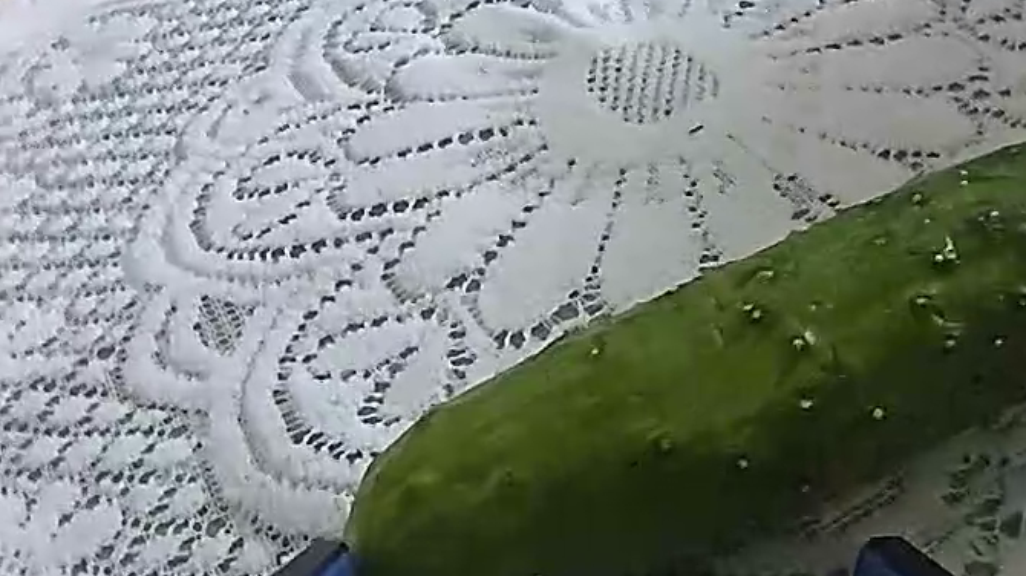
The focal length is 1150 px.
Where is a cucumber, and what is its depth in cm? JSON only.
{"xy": [689, 425], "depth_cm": 14.6}
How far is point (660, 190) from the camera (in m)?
0.239
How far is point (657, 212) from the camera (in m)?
0.234
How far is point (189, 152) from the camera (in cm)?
29.3
